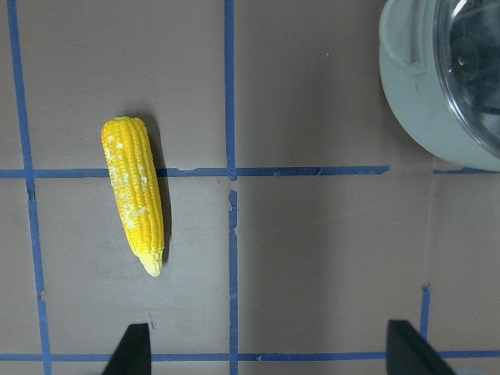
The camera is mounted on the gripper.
**Question:** If a robot used the corn's position as its estimate of where the pot handle is, which way would that estimate be off in the image, left or right?
**Answer:** Left.

**Question:** Which side of the pot handle is the midpoint between the corn and the pot handle, left or right?
**Answer:** Left.

**Question:** With y measured downward from the top of the image, whose center has the higher y number, the pot handle or the corn?
**Answer:** The corn.

**Question:** Which is nearer to bumping into the top border of the picture: the pot handle or the corn?
**Answer:** The pot handle.

